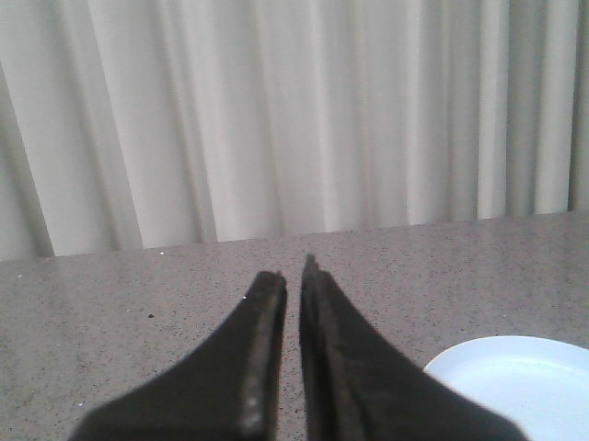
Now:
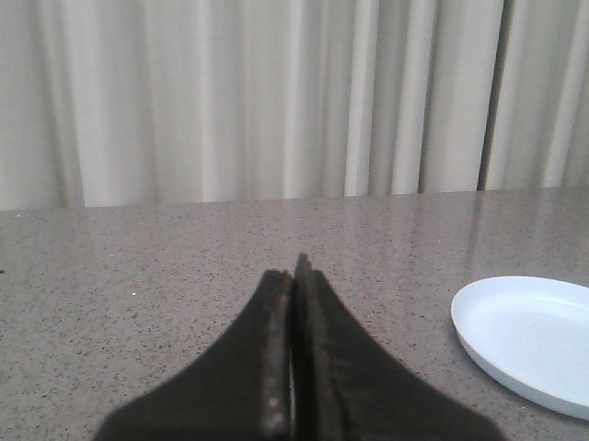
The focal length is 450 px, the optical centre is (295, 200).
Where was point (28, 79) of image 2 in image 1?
[163, 129]
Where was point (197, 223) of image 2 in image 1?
[321, 258]
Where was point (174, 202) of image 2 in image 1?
[297, 232]
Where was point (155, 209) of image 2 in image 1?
[280, 242]
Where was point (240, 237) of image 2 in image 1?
[366, 275]
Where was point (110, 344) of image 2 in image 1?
hidden
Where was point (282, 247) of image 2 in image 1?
[412, 288]
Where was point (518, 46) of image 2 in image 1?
out of view
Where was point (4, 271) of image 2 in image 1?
[153, 315]
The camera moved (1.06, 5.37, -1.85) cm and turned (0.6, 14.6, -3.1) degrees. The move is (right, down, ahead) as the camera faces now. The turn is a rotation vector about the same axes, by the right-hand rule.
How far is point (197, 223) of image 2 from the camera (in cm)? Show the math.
In image 1: (321, 258)
Lens distortion: small
Without the rotation = (321, 258) rotated by (-0.6, -14.6, 3.1) degrees = (202, 262)
Parallax in y = 262 - 223 = 39 px
Pixels from centre = 262 - 200 = 62 px
Depth = (focal length * move down - pixels from centre * move ahead) / parallax = (450 * 5.37 - 62 * (-1.85)) / 39 = (2416.5 - (-114.7)) / 39 = 2531.2 / 39 = 64.9 cm
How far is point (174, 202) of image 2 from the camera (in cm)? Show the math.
In image 1: (297, 232)
Lens distortion: small
Without the rotation = (297, 232) rotated by (-0.6, -14.6, 3.1) degrees = (178, 235)
Parallax in y = 235 - 202 = 33 px
Pixels from centre = 235 - 200 = 35 px
Depth = (focal length * move down - pixels from centre * move ahead) / parallax = (450 * 5.37 - 35 * (-1.85)) / 33 = (2416.5 - (-64.75)) / 33 = 2481.25 / 33 = 75.2 cm
